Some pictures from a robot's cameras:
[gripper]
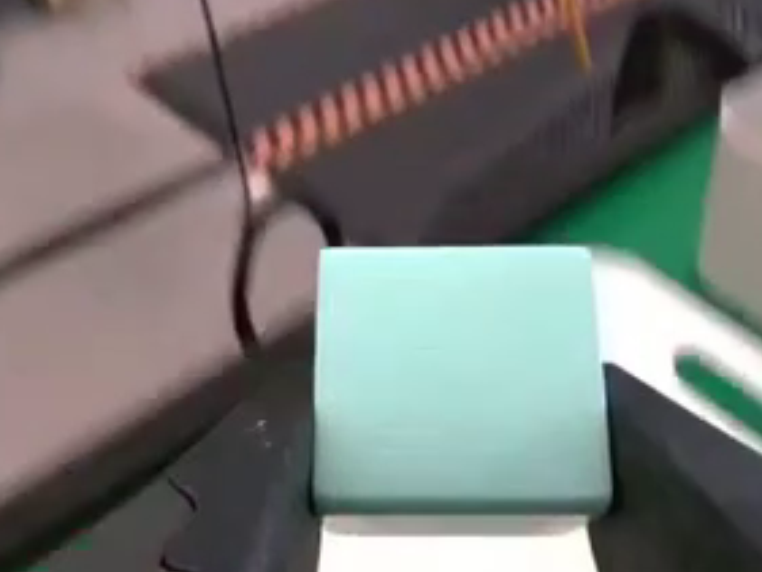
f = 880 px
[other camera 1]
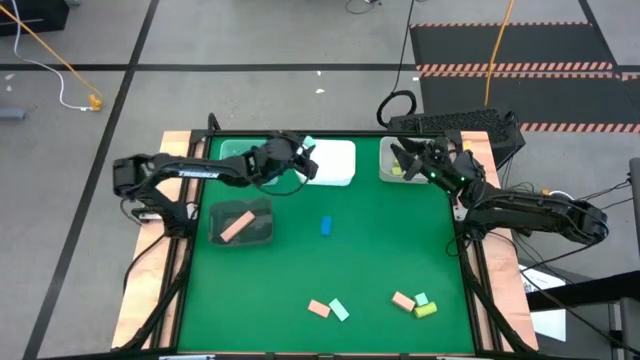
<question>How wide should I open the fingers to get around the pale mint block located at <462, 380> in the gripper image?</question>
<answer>1.2 inches</answer>
